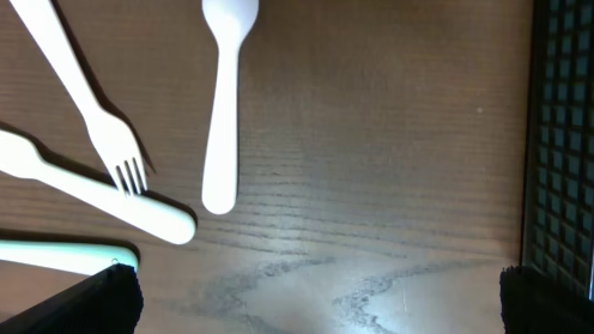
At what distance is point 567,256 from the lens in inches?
7.57

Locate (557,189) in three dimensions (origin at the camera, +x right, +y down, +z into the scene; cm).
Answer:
(14.1, 1.2, 20.3)

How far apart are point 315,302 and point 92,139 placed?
0.585ft

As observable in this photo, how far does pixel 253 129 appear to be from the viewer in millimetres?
248

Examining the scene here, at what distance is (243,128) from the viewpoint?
248 mm

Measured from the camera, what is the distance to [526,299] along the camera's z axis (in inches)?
3.25

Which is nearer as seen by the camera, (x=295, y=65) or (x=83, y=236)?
(x=295, y=65)

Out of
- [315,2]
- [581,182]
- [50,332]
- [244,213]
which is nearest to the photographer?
[50,332]

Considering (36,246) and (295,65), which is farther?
(36,246)

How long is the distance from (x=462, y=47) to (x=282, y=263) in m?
0.180

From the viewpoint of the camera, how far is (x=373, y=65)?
0.236 meters

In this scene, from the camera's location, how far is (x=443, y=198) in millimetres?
249

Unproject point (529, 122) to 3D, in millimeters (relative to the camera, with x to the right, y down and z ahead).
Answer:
(146, -28, 235)

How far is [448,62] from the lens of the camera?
0.233 meters

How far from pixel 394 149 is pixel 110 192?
18.3cm

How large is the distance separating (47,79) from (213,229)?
14.2cm

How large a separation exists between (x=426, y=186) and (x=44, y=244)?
25.4 cm

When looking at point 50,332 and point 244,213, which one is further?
point 244,213

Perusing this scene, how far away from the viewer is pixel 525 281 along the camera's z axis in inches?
3.28

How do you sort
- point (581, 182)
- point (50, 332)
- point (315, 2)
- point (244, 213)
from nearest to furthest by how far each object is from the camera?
point (50, 332) → point (581, 182) → point (315, 2) → point (244, 213)

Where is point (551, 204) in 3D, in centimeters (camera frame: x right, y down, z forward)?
(14.2, 2.1, 20.9)

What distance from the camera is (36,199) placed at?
10.39 inches

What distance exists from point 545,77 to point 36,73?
309mm
